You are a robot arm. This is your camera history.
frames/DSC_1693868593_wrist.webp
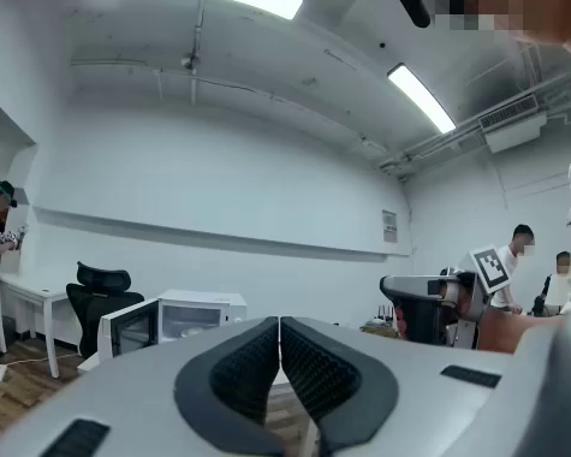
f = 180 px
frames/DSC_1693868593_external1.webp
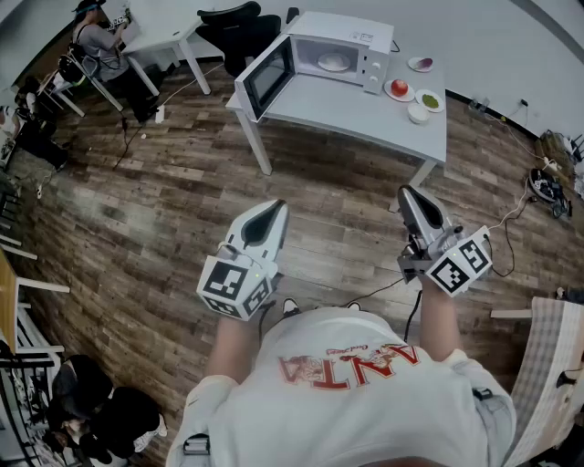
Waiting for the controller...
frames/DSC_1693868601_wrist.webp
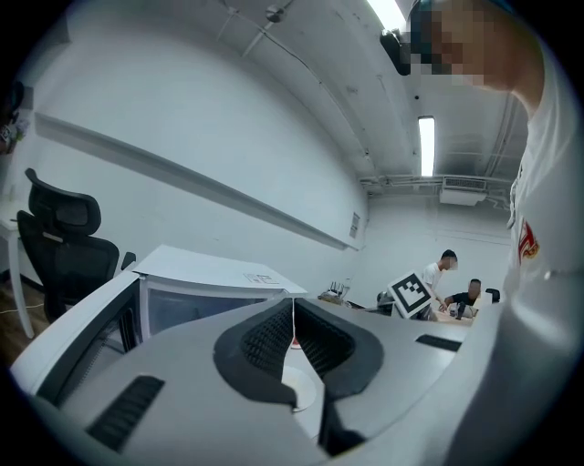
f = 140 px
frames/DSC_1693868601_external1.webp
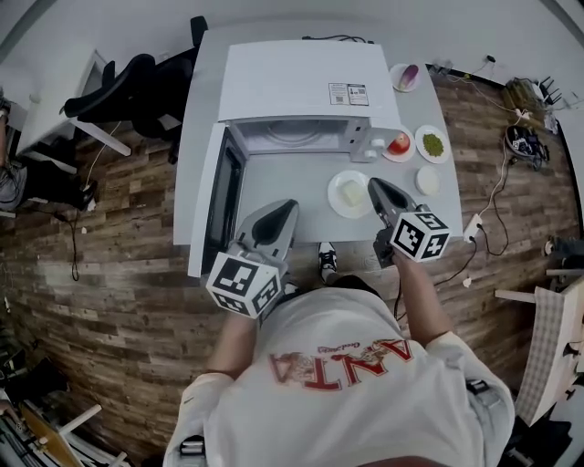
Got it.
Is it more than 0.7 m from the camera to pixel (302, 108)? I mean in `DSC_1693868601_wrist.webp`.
Yes

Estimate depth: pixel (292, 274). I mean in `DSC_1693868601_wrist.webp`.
Pixel (292, 274) sits 2.01 m from the camera.

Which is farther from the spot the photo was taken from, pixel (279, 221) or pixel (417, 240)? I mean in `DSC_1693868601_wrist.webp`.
In terms of distance to the camera, between pixel (279, 221) and pixel (417, 240) the larger belongs to pixel (417, 240).

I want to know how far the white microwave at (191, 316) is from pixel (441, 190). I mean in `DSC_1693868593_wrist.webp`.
Measured in 3D, the distance from the white microwave at (191, 316) to pixel (441, 190) is 3.95 m.

